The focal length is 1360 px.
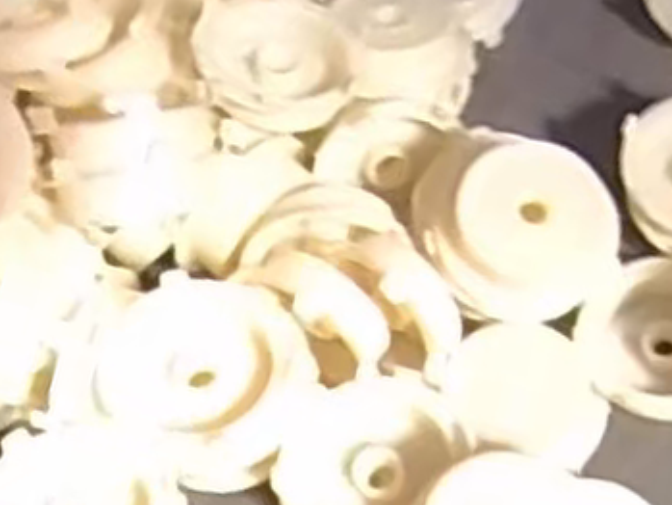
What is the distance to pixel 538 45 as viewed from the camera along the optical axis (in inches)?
19.43

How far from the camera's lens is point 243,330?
16.08 inches

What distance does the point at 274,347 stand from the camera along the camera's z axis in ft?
1.33

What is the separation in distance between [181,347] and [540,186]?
0.12 meters

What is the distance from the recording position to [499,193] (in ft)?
1.30

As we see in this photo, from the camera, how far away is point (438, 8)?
1.506ft

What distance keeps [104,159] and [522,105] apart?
0.537 feet

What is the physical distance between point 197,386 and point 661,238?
0.15 meters

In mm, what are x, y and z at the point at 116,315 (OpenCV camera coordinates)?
(-63, 18, 406)

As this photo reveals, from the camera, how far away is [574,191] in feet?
1.30

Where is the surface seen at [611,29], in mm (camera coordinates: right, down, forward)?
(101, -82, 496)

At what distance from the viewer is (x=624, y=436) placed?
40.6 cm

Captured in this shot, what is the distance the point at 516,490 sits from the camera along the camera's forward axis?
37.4 centimetres

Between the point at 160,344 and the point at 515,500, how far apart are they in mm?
113

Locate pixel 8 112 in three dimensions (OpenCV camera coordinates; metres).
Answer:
(-0.088, -0.038, 0.386)

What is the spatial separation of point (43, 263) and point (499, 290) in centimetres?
13.2

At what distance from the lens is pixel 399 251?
16.25 inches
